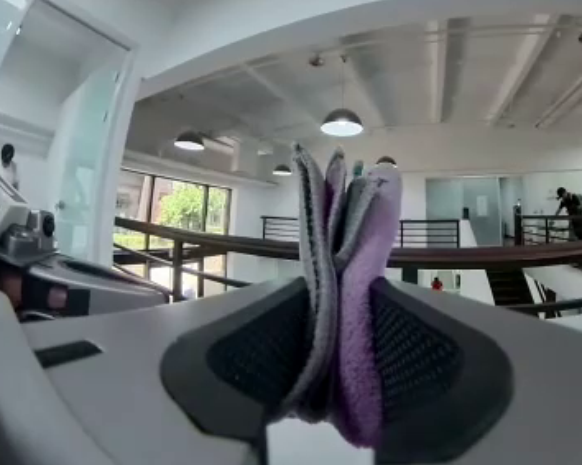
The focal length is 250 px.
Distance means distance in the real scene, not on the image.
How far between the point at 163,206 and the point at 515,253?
6.847 metres

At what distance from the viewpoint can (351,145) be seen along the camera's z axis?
6732mm

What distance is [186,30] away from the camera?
5.299ft

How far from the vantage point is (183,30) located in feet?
5.379

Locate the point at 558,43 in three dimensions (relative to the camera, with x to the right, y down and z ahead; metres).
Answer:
(3.825, -2.467, 1.549)

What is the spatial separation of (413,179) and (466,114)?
89.87 inches

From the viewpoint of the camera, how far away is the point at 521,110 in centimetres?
361.8

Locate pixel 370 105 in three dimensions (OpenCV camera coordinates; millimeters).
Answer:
(1689, -2710, 4684)

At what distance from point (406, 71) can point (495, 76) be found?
1814 mm

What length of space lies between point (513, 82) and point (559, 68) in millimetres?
907

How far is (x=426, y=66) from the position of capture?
314.7 cm

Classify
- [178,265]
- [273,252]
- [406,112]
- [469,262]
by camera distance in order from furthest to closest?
[406,112] → [178,265] → [273,252] → [469,262]

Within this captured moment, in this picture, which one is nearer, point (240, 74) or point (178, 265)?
point (178, 265)

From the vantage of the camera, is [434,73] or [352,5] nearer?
[352,5]

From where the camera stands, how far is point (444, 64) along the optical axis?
9.779 ft

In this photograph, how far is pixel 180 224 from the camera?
6681 mm

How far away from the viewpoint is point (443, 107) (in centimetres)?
449.4

